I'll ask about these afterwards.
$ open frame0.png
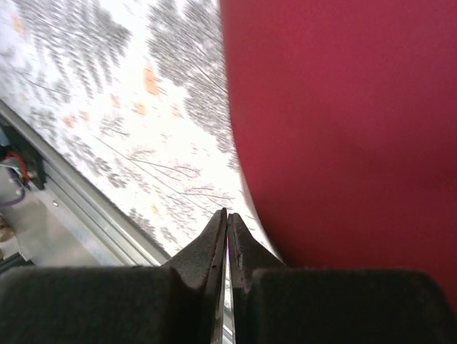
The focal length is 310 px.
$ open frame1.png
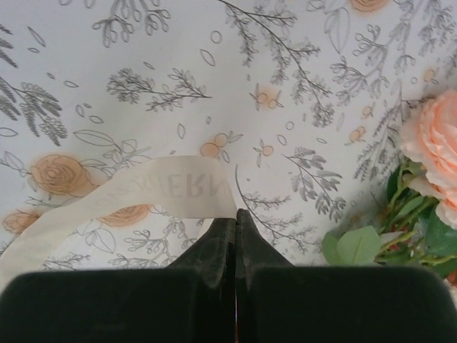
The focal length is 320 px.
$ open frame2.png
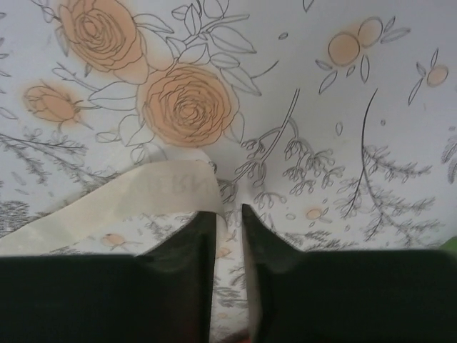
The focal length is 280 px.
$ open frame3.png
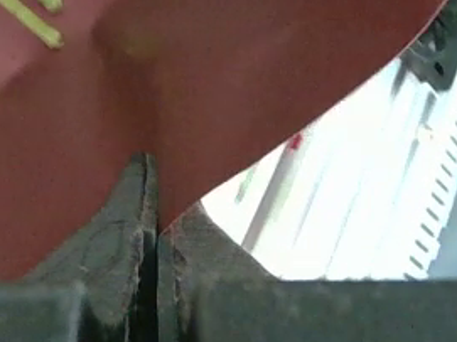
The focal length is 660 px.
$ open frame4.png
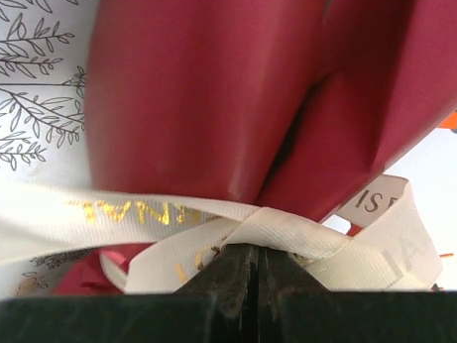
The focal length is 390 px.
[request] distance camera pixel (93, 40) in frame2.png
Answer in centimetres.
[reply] 10.0 centimeters.
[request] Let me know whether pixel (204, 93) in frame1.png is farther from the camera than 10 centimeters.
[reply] Yes.
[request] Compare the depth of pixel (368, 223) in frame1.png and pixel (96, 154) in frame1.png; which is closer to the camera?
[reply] Pixel (96, 154) in frame1.png.
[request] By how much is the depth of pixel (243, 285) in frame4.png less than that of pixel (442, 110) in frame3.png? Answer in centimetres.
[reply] 36.1 centimeters.
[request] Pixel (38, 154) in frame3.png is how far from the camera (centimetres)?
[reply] 22.5 centimeters.
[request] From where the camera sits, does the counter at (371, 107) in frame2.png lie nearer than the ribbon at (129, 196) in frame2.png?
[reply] Yes.
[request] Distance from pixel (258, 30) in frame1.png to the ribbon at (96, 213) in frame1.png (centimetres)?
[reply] 14.3 centimeters.
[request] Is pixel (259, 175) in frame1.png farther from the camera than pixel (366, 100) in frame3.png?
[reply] No.
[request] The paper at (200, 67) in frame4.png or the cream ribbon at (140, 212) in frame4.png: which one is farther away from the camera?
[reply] The cream ribbon.
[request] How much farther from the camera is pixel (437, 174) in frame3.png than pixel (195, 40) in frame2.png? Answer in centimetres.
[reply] 33.7 centimeters.
